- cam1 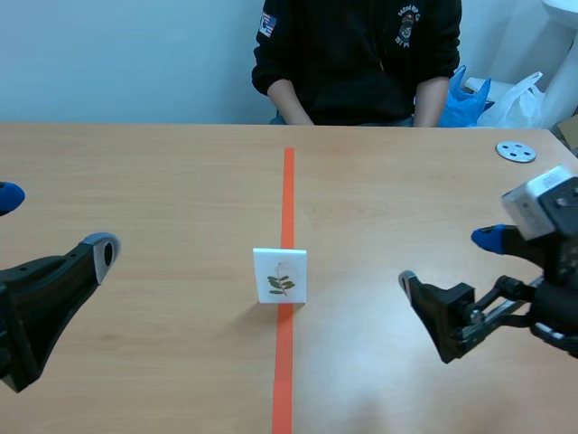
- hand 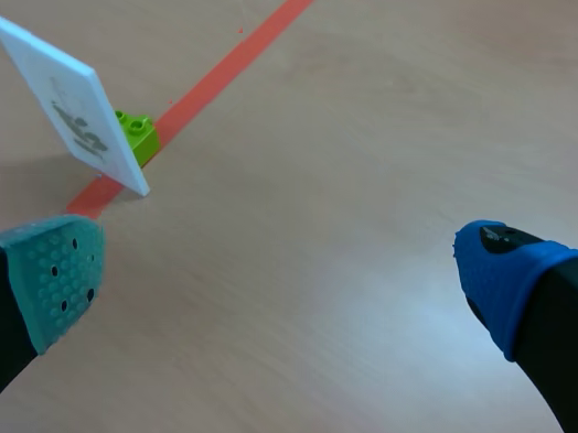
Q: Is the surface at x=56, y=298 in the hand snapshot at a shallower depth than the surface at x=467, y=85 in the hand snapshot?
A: yes
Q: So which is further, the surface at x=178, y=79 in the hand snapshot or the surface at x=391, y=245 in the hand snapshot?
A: the surface at x=178, y=79 in the hand snapshot
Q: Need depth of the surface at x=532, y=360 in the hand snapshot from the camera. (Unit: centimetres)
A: 8.7 centimeters
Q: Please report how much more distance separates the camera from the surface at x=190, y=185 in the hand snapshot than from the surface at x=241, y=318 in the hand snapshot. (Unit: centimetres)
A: 4.3 centimeters
